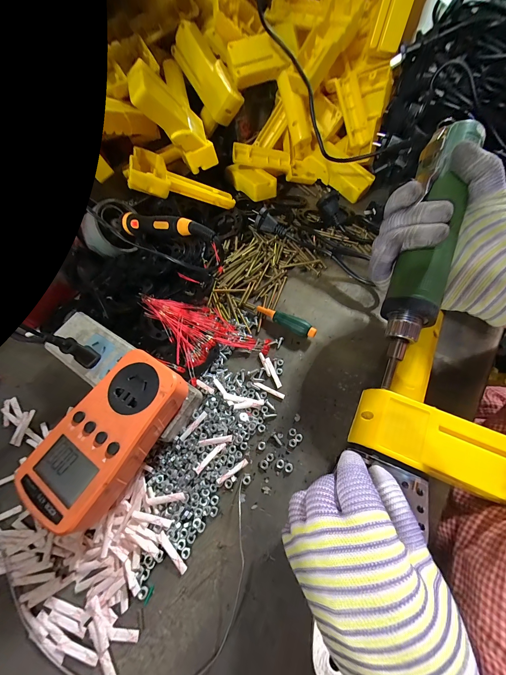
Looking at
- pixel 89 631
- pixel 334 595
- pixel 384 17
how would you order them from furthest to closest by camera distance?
1. pixel 384 17
2. pixel 89 631
3. pixel 334 595

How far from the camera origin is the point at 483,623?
0.453ft

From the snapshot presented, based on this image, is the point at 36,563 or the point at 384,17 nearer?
the point at 36,563

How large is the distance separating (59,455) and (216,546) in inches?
5.50

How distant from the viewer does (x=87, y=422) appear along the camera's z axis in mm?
191

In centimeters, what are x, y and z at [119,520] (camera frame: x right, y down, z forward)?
(-11.0, 15.0, 20.6)

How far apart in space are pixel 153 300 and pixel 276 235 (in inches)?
7.65

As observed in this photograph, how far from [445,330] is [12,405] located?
0.487m

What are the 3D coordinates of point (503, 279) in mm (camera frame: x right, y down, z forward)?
(198, -46, 198)

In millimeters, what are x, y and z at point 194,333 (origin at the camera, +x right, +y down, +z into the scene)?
(-65, -4, 281)

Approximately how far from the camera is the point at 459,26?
312 millimetres

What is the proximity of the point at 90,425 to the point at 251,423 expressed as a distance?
0.134m

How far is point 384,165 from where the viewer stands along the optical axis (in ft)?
1.277

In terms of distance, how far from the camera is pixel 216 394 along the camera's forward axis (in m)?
0.253

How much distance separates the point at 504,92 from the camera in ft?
1.037

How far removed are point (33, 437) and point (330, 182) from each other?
51.9cm

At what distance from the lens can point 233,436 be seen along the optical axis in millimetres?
236

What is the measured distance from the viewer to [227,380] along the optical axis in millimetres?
268

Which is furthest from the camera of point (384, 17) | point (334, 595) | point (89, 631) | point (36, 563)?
point (384, 17)

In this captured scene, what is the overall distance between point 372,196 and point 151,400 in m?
0.469

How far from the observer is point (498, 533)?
0.518 ft

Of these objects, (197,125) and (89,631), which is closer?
(89,631)

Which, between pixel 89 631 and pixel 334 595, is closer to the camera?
pixel 334 595
